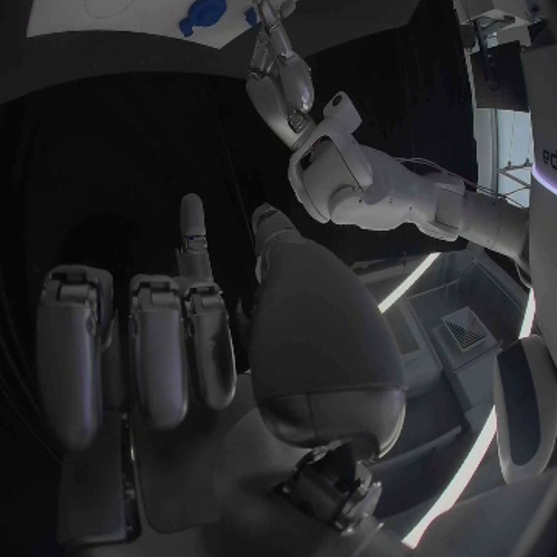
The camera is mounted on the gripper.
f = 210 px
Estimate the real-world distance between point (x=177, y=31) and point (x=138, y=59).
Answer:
3.4 inches.
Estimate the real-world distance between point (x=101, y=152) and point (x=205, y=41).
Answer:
19.5 inches.
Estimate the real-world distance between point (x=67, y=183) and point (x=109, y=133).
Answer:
7.9 inches.
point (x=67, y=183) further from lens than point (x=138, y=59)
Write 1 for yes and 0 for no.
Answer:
1
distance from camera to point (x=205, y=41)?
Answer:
11.0 inches.
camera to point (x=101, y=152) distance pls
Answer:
18.5 inches.
